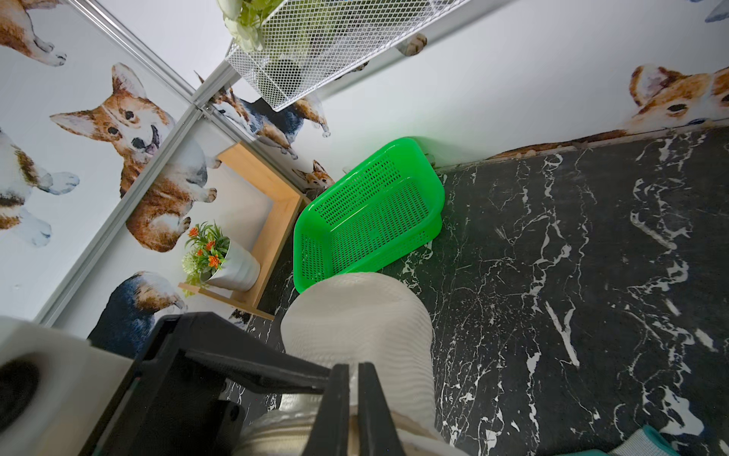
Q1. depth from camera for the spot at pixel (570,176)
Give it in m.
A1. 0.437m

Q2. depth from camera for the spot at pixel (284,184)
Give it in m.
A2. 0.788m

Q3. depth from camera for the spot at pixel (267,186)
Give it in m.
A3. 0.838m

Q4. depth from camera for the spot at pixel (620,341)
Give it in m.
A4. 0.312m

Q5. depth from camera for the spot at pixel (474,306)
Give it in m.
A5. 0.430m

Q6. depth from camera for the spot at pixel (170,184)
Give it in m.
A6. 0.706m

